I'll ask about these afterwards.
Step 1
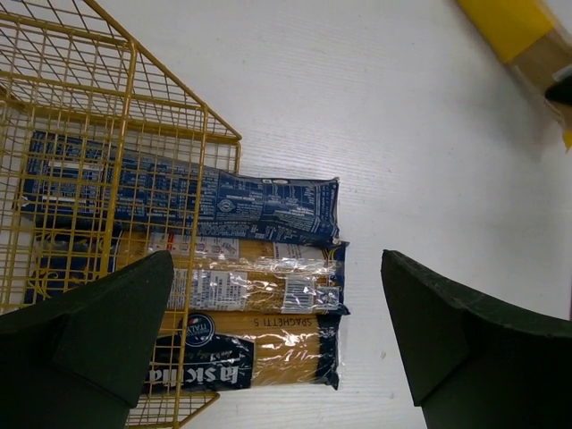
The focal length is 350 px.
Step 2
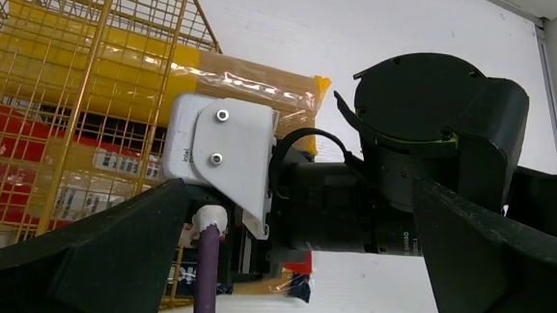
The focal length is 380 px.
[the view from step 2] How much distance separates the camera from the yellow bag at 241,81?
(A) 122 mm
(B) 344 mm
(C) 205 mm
(B) 344 mm

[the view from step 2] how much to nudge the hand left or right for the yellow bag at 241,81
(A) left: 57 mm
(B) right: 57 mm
(A) left: 57 mm

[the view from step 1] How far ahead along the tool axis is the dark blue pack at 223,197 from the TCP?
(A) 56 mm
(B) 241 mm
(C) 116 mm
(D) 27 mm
(C) 116 mm

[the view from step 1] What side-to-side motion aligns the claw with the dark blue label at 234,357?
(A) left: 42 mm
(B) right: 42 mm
(A) left: 42 mm

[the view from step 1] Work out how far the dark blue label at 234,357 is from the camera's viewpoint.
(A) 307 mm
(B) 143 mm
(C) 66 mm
(A) 307 mm

